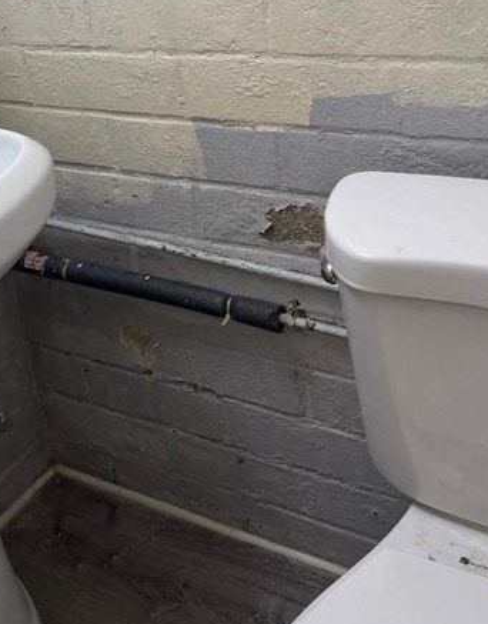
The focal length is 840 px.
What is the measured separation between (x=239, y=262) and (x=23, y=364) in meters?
0.58

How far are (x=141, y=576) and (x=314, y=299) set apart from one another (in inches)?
24.9

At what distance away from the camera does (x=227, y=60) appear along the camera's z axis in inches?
44.2

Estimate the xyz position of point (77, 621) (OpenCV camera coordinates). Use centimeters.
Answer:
(-28, 52, 147)

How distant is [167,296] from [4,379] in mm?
475

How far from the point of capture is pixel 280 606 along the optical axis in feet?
4.83

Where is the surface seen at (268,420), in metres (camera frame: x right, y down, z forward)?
(0.04, 0.18, 1.42)

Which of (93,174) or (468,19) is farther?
(93,174)

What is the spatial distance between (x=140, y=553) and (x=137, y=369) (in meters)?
0.34

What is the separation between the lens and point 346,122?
109 cm

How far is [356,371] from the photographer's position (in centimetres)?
105

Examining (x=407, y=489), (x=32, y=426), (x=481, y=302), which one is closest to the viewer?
(x=481, y=302)

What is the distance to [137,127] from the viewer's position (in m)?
1.26

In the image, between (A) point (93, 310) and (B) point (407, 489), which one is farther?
(A) point (93, 310)

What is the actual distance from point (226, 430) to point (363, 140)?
0.60m

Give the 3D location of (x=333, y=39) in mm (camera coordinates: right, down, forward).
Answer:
(113, -344, 1041)

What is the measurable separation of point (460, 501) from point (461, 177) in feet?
1.28

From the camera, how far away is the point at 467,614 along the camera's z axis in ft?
3.09

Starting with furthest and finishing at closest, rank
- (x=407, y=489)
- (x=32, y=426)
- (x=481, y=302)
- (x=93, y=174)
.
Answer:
(x=32, y=426), (x=93, y=174), (x=407, y=489), (x=481, y=302)

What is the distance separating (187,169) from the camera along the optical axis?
1.25 meters

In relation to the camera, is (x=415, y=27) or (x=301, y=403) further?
(x=301, y=403)

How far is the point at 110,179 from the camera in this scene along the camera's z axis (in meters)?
1.33

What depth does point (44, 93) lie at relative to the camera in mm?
1305
